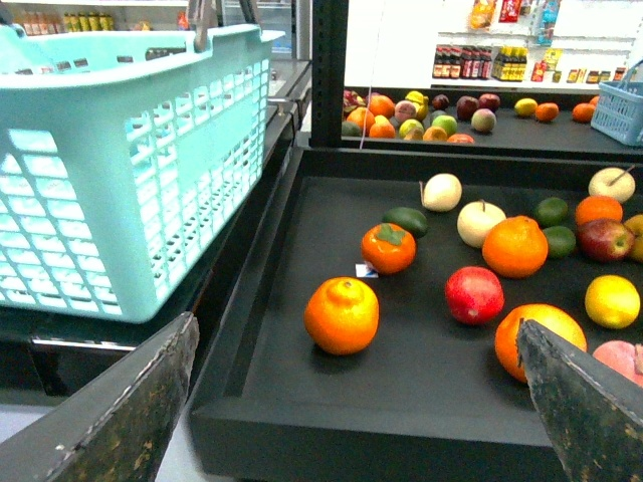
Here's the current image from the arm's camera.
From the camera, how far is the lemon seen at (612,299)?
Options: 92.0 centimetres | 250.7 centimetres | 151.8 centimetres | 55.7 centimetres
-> 55.7 centimetres
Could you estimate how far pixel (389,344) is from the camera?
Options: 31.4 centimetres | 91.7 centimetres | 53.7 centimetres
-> 53.7 centimetres
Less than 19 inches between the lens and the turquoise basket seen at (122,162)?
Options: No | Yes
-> Yes
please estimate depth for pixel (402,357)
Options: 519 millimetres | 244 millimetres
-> 519 millimetres
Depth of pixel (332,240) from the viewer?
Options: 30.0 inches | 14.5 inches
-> 30.0 inches
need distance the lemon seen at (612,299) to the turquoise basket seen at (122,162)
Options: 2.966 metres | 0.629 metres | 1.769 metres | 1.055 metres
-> 0.629 metres
